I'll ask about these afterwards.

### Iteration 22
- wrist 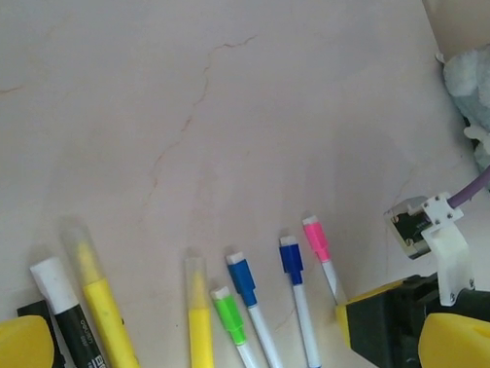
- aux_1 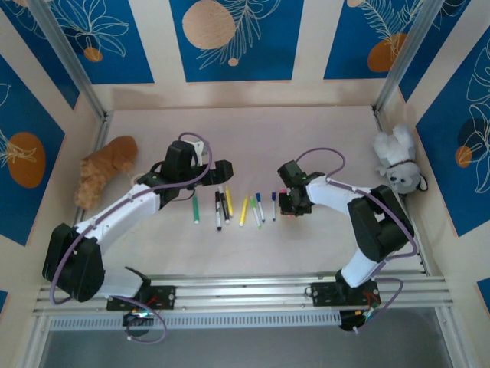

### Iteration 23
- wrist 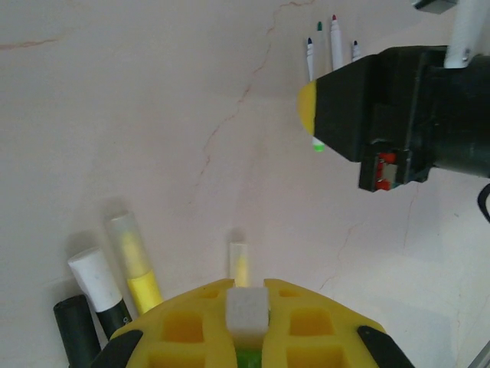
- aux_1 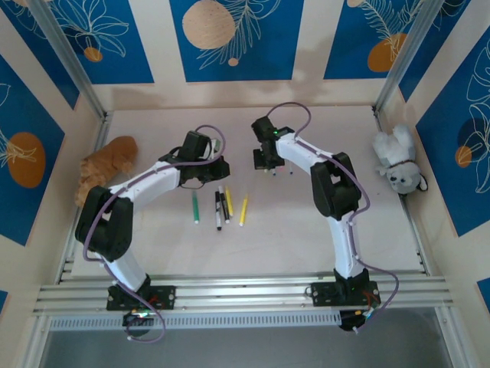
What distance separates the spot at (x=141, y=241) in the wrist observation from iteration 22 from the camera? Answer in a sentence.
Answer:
The spot at (x=141, y=241) in the wrist observation from iteration 22 sits 26.0 cm from the camera.
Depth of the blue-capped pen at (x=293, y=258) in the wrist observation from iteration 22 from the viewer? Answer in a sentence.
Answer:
In camera coordinates, the blue-capped pen at (x=293, y=258) in the wrist observation from iteration 22 has a depth of 32.1 cm.
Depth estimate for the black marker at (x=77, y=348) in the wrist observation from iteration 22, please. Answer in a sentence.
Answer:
From where the picture was taken, the black marker at (x=77, y=348) in the wrist observation from iteration 22 is about 20.7 cm away.
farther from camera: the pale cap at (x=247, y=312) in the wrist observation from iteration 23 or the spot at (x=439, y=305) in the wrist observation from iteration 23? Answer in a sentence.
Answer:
Of the two, the pale cap at (x=247, y=312) in the wrist observation from iteration 23 and the spot at (x=439, y=305) in the wrist observation from iteration 23, the farther is the spot at (x=439, y=305) in the wrist observation from iteration 23.
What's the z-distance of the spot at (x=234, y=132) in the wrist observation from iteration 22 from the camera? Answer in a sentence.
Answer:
From where the picture was taken, the spot at (x=234, y=132) in the wrist observation from iteration 22 is about 33.6 cm away.
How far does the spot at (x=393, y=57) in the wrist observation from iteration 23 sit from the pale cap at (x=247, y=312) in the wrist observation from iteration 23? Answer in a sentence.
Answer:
distance from the pale cap at (x=247, y=312) in the wrist observation from iteration 23 to the spot at (x=393, y=57) in the wrist observation from iteration 23 is roughly 14.3 cm
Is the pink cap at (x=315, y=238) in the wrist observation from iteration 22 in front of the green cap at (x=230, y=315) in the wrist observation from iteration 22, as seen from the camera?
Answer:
no
